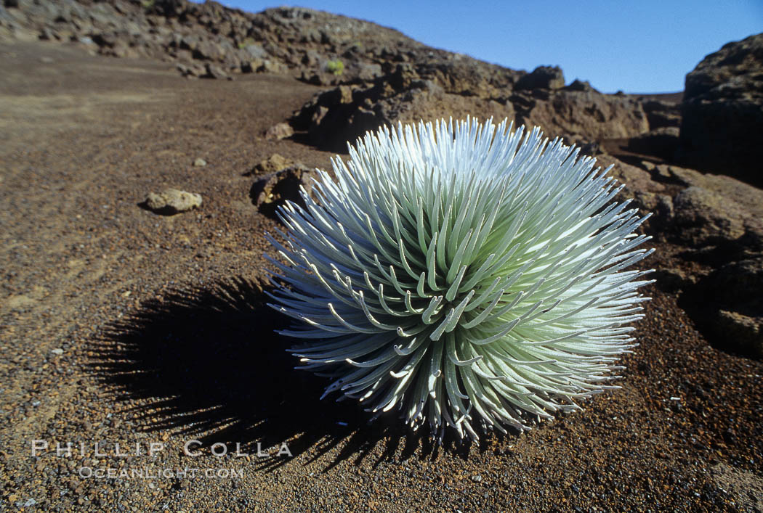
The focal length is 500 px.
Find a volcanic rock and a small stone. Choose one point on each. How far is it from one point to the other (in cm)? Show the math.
Volcanic rock: at (281, 189), depth: about 147.3 cm
Small stone: at (172, 201), depth: about 142.7 cm
Difference across the image: about 30.2 cm
Depth difference = 147.3 - 142.7 = 4.6 cm
Straight-line distance = sqrt(difference across the image^2 + depth difference^2) = sqrt(30.2^2 + 4.6^2) = 30.5 cm
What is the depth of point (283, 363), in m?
0.954
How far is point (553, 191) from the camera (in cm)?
81.9
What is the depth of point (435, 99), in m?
1.828
